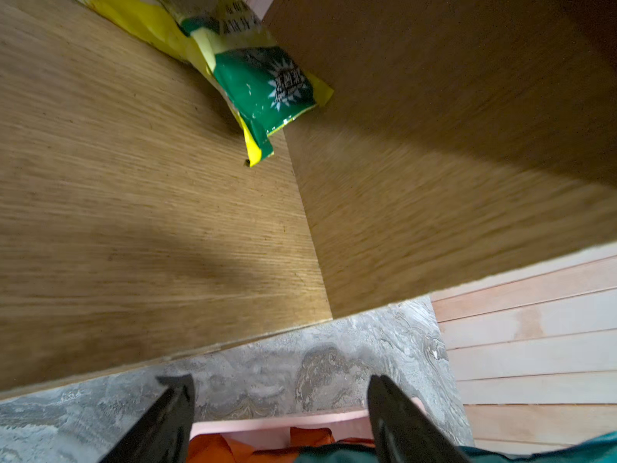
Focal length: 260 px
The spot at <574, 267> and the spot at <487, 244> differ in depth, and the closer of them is the spot at <487, 244>.
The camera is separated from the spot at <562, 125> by 10.2 cm.
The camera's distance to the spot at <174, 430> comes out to 7.0 cm.
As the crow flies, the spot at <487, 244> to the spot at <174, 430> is 12.7 cm.
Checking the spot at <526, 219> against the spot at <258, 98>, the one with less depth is the spot at <526, 219>.
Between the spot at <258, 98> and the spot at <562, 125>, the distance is 12.6 cm.
